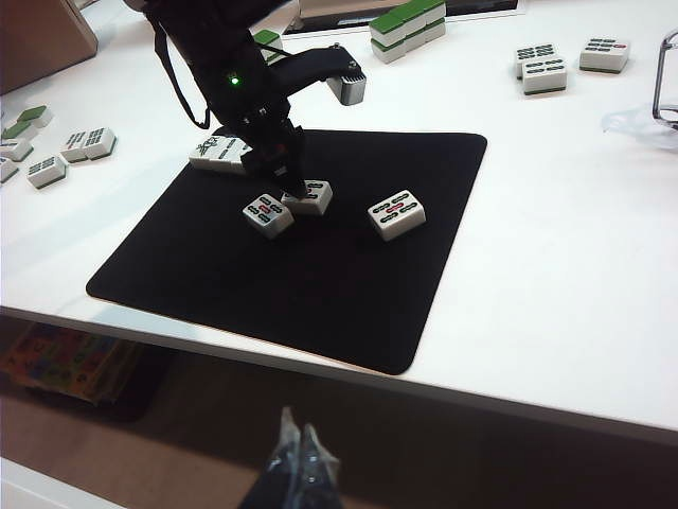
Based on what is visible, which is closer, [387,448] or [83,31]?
[83,31]

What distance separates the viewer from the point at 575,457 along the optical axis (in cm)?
103.0

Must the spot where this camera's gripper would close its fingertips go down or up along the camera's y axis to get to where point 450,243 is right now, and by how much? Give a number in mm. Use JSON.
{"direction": "up", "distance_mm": 46}

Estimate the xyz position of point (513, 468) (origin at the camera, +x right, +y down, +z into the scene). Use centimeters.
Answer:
(36.2, 46.4, 104.4)

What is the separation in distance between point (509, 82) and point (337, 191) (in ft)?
0.813

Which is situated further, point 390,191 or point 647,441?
point 390,191

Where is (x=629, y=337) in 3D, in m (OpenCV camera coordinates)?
(0.199, 0.059, 0.338)

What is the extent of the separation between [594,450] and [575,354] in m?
0.859

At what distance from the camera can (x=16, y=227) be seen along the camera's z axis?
63.3 centimetres

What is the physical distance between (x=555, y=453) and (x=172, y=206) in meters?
0.946

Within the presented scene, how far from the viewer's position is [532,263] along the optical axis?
1.303ft

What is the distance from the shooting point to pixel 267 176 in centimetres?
44.0

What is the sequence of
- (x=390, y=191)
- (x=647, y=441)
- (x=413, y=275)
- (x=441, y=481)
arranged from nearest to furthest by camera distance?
(x=647, y=441)
(x=413, y=275)
(x=390, y=191)
(x=441, y=481)

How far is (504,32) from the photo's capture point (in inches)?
25.31

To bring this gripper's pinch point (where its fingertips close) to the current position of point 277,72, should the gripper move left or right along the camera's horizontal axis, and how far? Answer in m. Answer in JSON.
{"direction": "left", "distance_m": 0.048}

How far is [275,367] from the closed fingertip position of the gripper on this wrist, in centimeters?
32.6

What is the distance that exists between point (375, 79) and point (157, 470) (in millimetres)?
1112

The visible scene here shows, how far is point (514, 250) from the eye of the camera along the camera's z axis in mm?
410

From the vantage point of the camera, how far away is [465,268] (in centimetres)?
41.1

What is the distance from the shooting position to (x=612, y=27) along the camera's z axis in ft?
1.930

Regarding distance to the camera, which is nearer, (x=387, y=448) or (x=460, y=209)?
(x=460, y=209)

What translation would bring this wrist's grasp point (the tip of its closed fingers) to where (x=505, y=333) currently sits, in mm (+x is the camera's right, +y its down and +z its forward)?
(130, 23, 267)

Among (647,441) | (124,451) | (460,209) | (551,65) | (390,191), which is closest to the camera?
(647,441)

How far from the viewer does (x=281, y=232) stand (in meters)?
0.494

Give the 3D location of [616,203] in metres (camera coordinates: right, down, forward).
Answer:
(0.233, -0.043, 0.416)

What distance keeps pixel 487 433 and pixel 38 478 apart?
3.130 feet

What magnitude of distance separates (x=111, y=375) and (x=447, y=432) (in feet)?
2.778
